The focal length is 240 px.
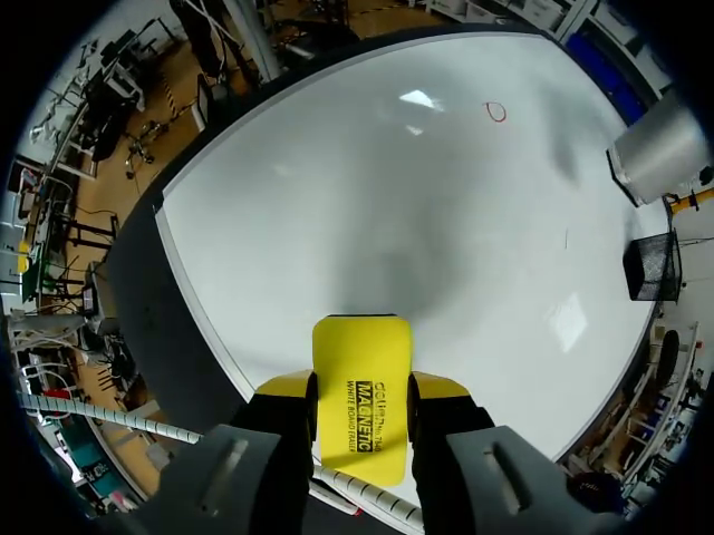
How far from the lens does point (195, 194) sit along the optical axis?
0.626 feet

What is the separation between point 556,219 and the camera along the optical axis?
0.581ft

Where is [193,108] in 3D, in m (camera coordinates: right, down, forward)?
(-0.807, -0.785, 0.688)

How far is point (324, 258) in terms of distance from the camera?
18.2cm

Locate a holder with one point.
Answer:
(653, 264)

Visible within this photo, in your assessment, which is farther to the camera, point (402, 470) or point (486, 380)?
point (486, 380)

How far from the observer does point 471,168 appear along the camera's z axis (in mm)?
183

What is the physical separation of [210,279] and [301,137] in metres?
0.157

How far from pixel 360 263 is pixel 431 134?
0.139 metres

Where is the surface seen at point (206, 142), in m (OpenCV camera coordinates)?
(-0.179, -0.150, 0.195)

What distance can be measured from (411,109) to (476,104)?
0.082 meters

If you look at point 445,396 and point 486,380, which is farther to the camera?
point 486,380

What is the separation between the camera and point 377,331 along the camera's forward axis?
10.9cm

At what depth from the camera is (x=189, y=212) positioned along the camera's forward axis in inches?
7.48

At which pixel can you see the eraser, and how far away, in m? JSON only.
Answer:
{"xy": [359, 396], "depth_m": 0.105}

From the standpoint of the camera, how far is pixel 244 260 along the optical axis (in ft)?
0.606

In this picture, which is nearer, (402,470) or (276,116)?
(402,470)

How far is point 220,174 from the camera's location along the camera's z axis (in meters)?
0.191

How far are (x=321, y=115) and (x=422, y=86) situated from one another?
4.53 inches
